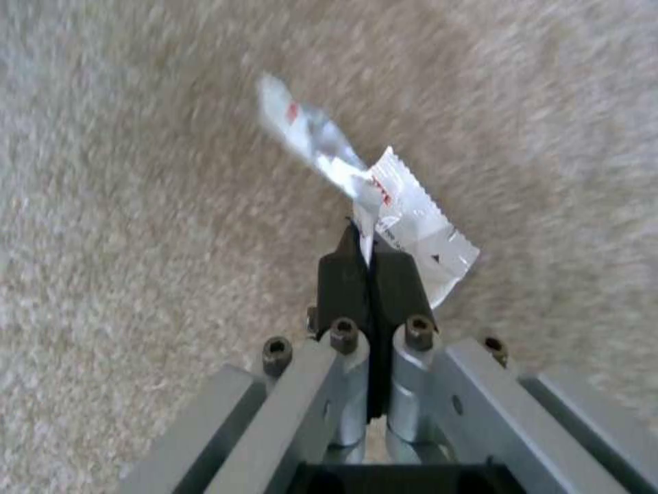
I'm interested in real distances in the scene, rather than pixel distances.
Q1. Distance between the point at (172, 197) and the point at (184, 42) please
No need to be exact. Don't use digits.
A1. fifty millimetres

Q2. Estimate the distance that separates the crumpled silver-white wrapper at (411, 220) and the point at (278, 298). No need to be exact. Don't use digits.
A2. sixty-three millimetres

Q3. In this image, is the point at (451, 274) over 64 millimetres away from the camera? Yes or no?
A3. yes

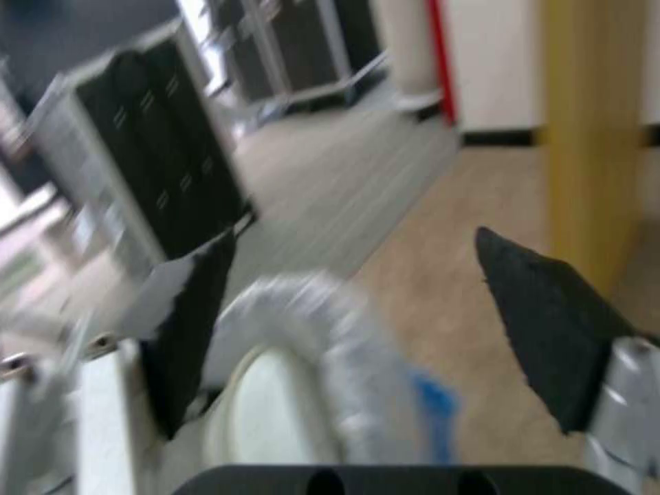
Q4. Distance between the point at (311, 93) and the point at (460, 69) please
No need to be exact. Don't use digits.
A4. one thousand five hundred ninety-seven millimetres

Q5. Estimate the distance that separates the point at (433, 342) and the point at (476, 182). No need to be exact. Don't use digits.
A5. five hundred thirteen millimetres

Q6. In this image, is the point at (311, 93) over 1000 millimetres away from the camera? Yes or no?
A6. yes

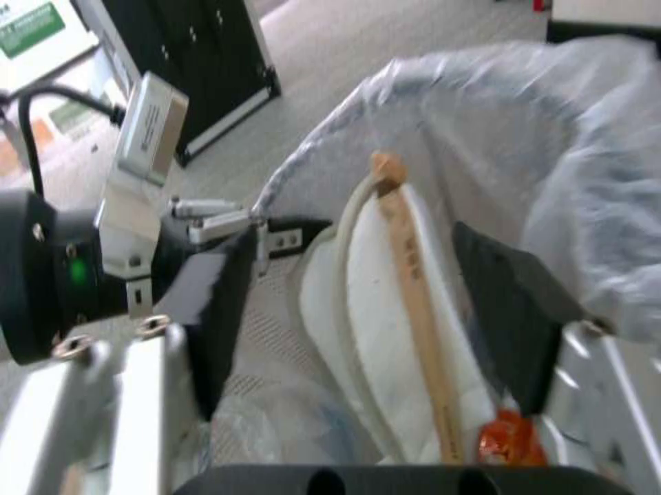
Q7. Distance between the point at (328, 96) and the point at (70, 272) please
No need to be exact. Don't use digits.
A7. one thousand one hundred forty-seven millimetres

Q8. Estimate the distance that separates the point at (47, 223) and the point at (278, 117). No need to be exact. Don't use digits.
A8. one thousand one hundred seventy millimetres

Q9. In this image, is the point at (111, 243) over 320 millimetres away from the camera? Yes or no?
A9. no

